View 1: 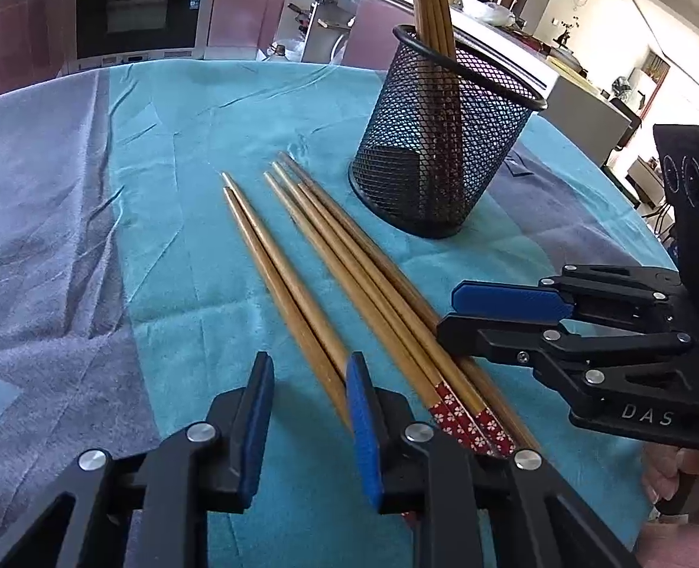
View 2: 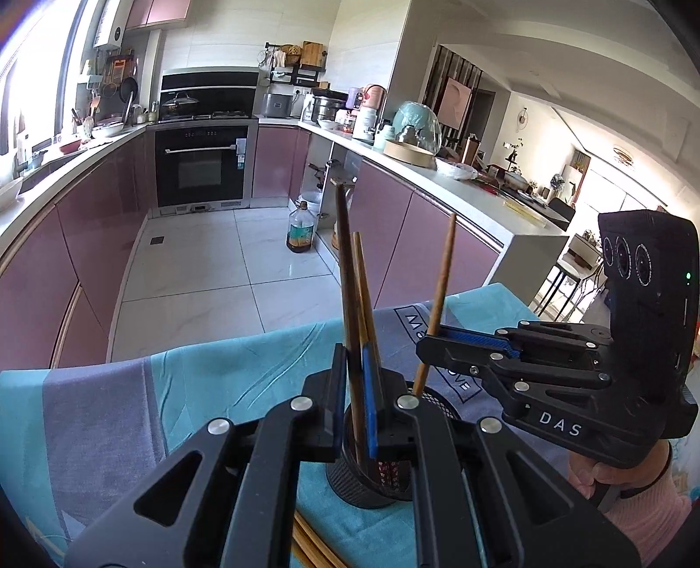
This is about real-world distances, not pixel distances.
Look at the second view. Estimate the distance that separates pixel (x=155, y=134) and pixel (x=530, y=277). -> Just about 241 cm.
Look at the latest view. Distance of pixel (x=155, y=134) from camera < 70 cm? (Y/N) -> N
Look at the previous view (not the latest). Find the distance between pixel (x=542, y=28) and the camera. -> It's roughly 330 cm from the lens.
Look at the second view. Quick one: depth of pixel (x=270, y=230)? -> Roughly 194 cm from the viewpoint.
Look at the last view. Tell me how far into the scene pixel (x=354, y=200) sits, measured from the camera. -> It's about 132 cm away.
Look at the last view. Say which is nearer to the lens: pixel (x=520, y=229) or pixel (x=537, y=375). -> Pixel (x=537, y=375) is nearer.
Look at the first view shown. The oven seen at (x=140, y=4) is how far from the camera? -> 133 cm or so.
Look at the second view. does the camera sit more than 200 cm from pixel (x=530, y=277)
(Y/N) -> N
